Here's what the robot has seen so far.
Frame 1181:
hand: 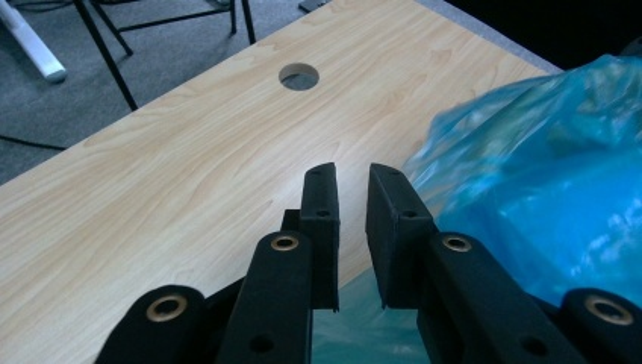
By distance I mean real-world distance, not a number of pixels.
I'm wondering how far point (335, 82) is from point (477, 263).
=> approximately 14.5 inches
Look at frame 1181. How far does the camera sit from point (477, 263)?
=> approximately 2.6 inches
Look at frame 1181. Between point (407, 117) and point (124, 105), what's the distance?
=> approximately 44.7 inches
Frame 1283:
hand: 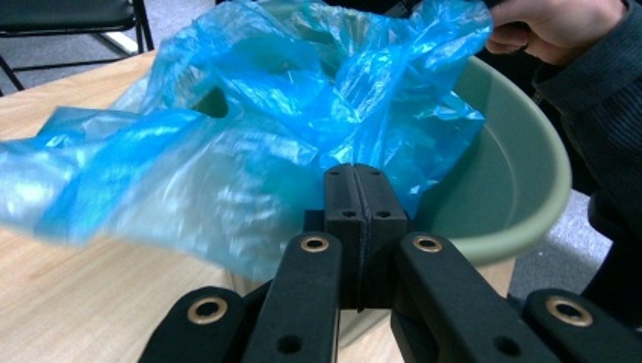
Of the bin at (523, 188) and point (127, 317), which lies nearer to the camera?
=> the bin at (523, 188)
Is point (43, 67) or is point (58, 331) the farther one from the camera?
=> point (43, 67)
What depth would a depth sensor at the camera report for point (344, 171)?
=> approximately 4.3 inches
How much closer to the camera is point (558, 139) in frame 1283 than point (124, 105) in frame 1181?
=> 38.7 inches
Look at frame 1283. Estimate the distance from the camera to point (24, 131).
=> approximately 14.4 inches
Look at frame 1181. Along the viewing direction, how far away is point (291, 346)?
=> approximately 1.8 inches
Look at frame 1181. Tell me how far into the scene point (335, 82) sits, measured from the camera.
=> approximately 16.0 inches
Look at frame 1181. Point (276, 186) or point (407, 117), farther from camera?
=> point (407, 117)
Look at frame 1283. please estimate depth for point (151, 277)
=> approximately 11.2 inches
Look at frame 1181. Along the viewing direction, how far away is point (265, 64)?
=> approximately 16.4 inches
